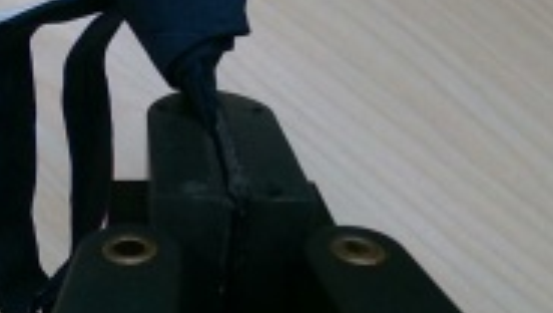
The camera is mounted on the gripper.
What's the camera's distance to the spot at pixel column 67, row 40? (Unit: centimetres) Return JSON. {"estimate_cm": 24.0}
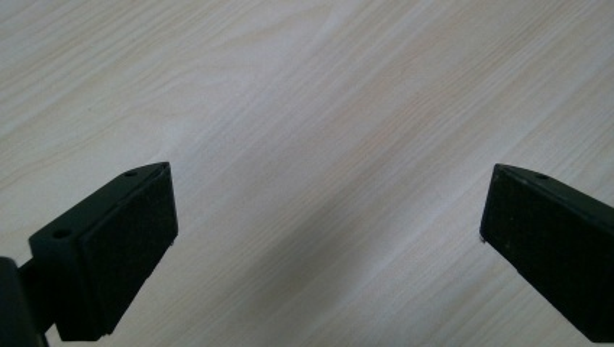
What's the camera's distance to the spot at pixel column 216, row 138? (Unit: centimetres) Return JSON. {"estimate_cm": 17.1}
